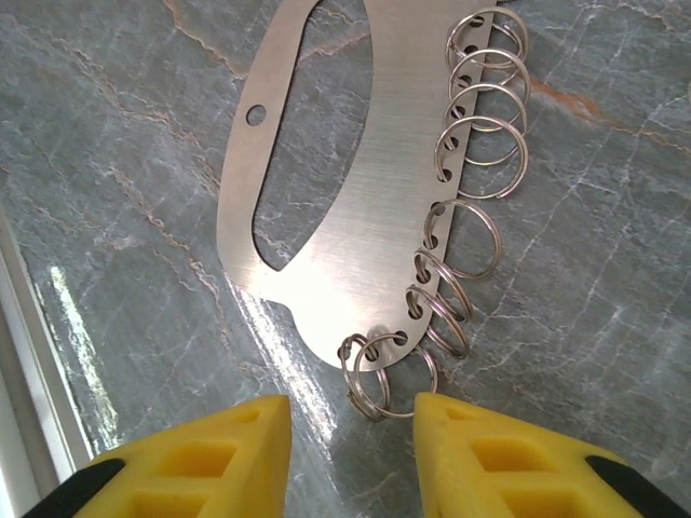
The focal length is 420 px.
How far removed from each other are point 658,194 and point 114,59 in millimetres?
205

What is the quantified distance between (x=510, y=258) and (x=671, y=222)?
40 mm

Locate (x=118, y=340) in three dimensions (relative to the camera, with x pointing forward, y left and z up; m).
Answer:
(0.151, 0.083, -0.031)

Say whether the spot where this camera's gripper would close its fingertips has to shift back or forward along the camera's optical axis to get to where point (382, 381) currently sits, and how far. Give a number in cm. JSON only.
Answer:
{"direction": "forward", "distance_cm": 2.6}

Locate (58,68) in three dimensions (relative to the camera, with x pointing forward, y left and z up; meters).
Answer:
(0.189, 0.131, 0.084)

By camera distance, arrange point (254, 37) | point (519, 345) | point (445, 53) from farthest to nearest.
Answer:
point (254, 37) → point (445, 53) → point (519, 345)

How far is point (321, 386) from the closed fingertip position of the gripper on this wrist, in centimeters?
3.3

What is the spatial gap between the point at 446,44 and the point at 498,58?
1.7 centimetres

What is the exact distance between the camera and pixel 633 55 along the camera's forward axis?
116mm

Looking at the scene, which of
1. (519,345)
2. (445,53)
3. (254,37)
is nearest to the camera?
(519,345)

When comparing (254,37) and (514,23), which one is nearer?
(514,23)

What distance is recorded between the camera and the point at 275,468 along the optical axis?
7.8cm

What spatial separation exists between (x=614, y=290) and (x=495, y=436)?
0.06 metres

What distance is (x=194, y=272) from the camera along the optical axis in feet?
0.48

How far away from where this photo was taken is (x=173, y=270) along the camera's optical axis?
149 millimetres

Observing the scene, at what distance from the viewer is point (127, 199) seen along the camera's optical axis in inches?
6.37

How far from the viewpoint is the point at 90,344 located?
6.07 inches

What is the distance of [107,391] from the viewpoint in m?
0.15

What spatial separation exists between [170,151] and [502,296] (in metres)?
0.13

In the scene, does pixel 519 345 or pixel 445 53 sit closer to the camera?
pixel 519 345

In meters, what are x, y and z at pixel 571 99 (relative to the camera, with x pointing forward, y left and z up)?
(0.119, -0.063, 0.044)

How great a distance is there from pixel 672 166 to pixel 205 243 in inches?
5.53

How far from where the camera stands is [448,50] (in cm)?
13.2

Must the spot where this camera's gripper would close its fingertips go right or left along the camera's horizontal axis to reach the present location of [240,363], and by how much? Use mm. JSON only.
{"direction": "left", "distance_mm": 35}

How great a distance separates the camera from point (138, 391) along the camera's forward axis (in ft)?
0.47

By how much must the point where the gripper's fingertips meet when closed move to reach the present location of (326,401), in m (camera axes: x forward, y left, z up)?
(0.031, 0.007, -0.008)
